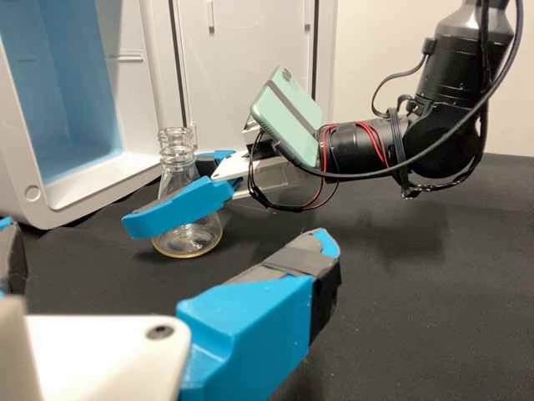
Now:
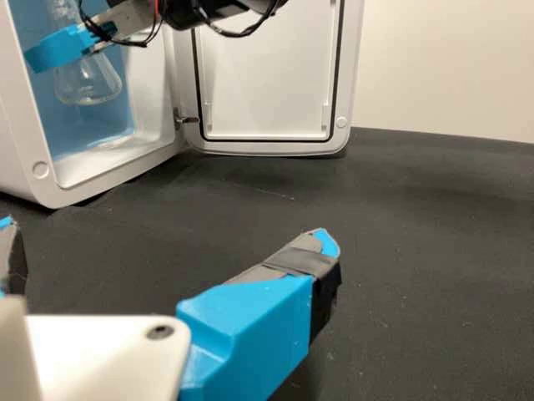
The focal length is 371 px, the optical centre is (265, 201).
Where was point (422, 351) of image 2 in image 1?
[390, 349]
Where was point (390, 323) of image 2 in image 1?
[362, 326]
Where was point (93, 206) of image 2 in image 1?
[83, 226]
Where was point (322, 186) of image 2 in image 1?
[302, 200]
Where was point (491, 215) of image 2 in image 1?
[458, 223]
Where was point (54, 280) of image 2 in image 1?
[48, 298]
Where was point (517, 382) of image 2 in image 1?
[475, 374]
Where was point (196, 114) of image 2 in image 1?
hidden
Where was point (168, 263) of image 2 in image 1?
[157, 278]
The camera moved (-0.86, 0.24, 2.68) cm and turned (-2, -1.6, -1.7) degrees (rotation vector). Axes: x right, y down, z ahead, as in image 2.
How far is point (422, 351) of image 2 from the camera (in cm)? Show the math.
Same point in image 1: (390, 349)
Lens distortion: small
Corrected for the turn = (390, 349) rotated by (2, 1.6, 1.7) degrees = (396, 339)
Shift in x = 396 - 422 = -26 px
Pixels from centre = 396 - 265 = 131 px
Depth = (focal length * move right - pixels from centre * move ahead) / shift = (371 * (-0.86) - 131 * 2.68) / (-26) = (-319.06 - 351.08) / (-26) = -670.14 / (-26) = 25.8 cm
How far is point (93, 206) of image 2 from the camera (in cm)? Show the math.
Same point in image 1: (83, 226)
Lens distortion: small
Corrected for the turn = (83, 226) rotated by (2, 1.6, 1.7) degrees = (95, 208)
Shift in x = 95 - 93 = 2 px, too small to triangulate
Depth by eye: about 45.2 cm
